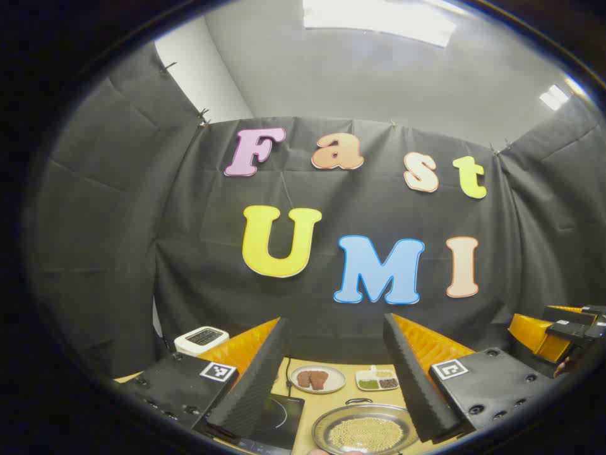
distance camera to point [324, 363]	28.6 inches
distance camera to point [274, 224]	34.7 inches
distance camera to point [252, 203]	36.2 inches
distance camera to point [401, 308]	28.7 inches
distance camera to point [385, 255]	31.1 inches
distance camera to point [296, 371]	24.3 inches
